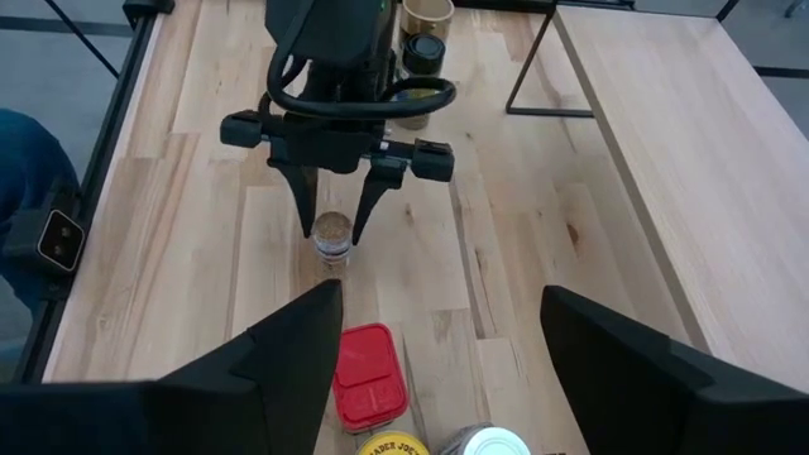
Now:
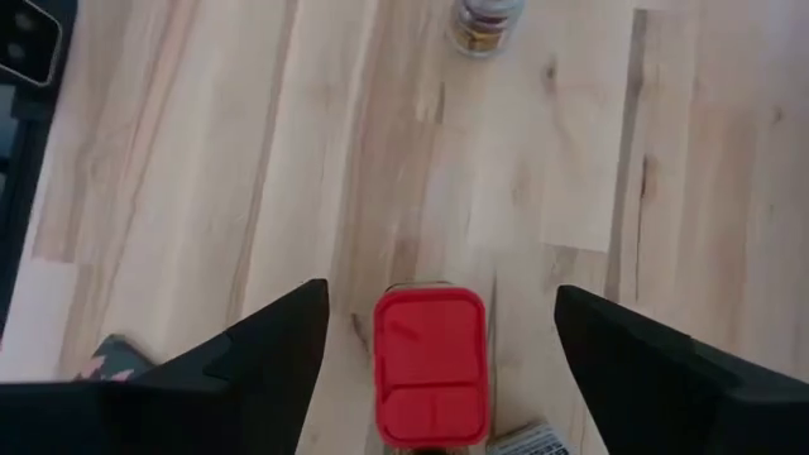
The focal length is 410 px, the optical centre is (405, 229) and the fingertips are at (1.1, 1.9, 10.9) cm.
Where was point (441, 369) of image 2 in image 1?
[372, 370]
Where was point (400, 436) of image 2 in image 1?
[354, 419]
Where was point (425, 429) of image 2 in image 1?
[368, 410]
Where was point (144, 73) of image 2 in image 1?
[141, 255]
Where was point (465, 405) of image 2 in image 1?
[390, 388]
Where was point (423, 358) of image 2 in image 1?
[360, 366]
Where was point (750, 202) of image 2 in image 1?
[542, 261]
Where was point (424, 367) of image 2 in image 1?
[362, 371]
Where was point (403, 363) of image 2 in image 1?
[350, 371]
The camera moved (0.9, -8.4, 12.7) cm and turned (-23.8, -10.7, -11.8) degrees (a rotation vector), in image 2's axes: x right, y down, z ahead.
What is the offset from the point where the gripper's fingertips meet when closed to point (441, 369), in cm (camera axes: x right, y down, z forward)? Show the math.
In image 1: (372, 370)
Lens distortion: small
With the camera's turn undone = (372, 370) rotated by (23.8, 10.7, 11.8) degrees = (440, 194)
Parallax in y = 194 − 369 = -175 px
Pixels from centre = 194 − 229 = -35 px
Depth = (focal length × move down − pixels from centre × move ahead) / parallax = (410 × (-8.4) − (-35) × 12.7) / (-175) = (-3444 − (-444.5)) / (-175) = -2999.5 / (-175) = 17.1 cm
Right of the camera = (x − centre x) × depth / focal length = (441 − 405) × 17.1 / 410 = 1.5 cm
Down from the camera = (y − centre y) × depth / focal length = (369 − 229) × 17.1 / 410 = 5.8 cm
Offset = (right, down, depth) − fingertips = (1.5, 5.8, 17.1) − (1.1, 1.9, 10.9) = (0.4, 3.9, 6.2) cm
Between the fingers? no
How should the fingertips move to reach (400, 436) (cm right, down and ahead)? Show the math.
In image 1: (354, 419)
Lens distortion: small
With the camera's turn undone = (354, 419) rotated by (23.8, 10.7, 11.8) degrees = (415, 231)
Parallax in y = 231 − 436 = -205 px
Pixels from centre = 231 − 229 = 2 px
Depth = (focal length × move down − pixels from centre × move ahead) / parallax = (410 × (-8.4) − 2 × 12.7) / (-205) = (-3444 − 25.4) / (-205) = -3469.4 / (-205) = 16.9 cm
Right of the camera = (x − centre x) × depth / focal length = (400 − 405) × 16.9 / 410 = -0.2 cm
Down from the camera = (y − centre y) × depth / focal length = (436 − 229) × 16.9 / 410 = 8.5 cm
Offset = (right, down, depth) − fingertips = (-0.2, 8.5, 16.9) − (1.1, 1.9, 10.9) = (-1.3, 6.6, 6.0) cm
Between the fingers? no
